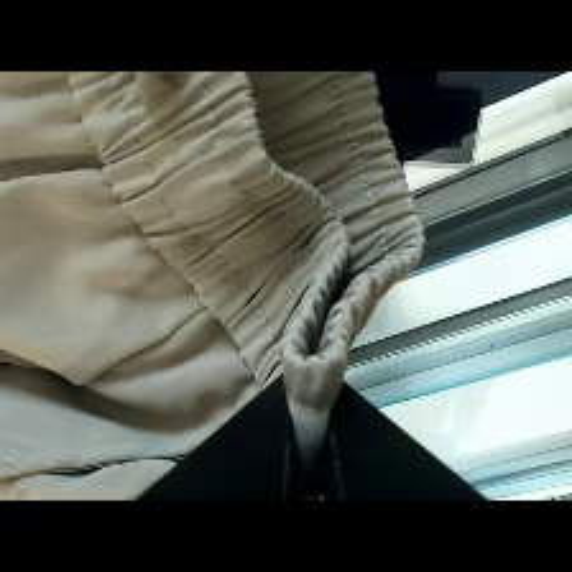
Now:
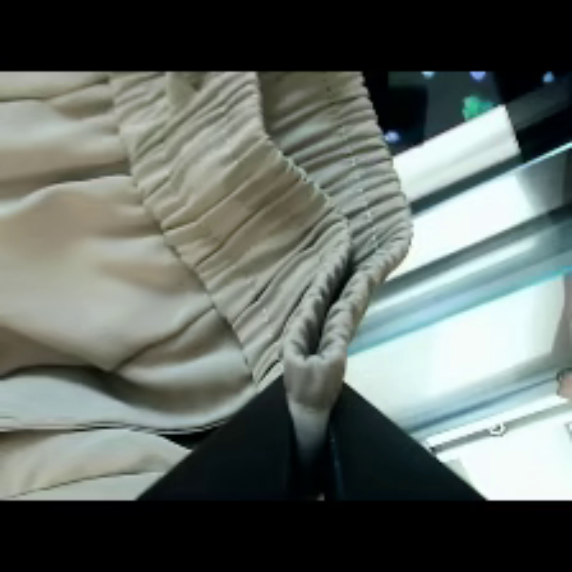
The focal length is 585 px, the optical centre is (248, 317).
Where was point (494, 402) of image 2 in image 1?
[554, 464]
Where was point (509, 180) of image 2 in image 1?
out of view
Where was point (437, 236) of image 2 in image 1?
[506, 273]
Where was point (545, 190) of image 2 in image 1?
out of view
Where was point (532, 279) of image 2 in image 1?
out of view
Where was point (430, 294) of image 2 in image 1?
[490, 339]
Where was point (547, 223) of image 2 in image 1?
out of view
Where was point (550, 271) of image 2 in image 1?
out of view
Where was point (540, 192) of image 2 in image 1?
out of view
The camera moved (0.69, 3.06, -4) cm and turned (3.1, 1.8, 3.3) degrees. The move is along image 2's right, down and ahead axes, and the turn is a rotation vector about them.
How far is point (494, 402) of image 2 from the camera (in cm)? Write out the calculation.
In image 1: (554, 464)
Lens distortion: small
Without the rotation = (554, 464) rotated by (-3.1, -1.8, -3.3) degrees = (544, 478)
Shift in y = 478 - 402 = 76 px
Pixels from centre = 478 - 317 = 161 px
Depth = (focal length · move down - pixels from centre · move ahead) / shift = (585 · 3.06 - 161 · (-4)) / 76 = (1790.1 - (-644)) / 76 = 2434.1 / 76 = 32.0 cm
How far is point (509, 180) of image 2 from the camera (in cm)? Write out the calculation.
In image 1: out of view, so can't triangulate
Depth ≈ 29.3 cm
